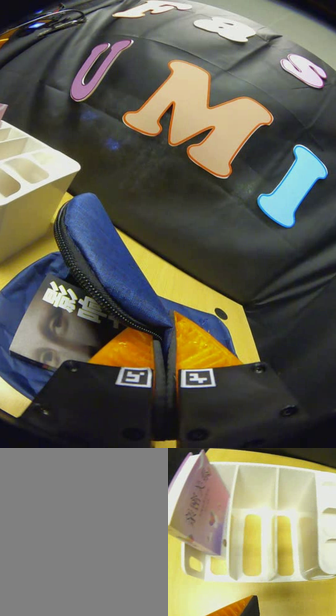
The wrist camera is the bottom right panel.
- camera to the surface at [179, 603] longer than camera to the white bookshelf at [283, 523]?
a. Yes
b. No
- b.
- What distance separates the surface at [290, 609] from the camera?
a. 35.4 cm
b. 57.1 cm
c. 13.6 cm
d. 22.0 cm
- a.
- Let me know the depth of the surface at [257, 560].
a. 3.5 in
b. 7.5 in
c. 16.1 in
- c.
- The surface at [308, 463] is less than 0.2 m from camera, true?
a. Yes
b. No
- b.
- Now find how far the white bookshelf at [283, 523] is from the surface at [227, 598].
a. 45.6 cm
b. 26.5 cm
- b.
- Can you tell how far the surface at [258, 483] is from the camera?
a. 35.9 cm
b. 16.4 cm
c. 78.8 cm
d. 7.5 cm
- a.
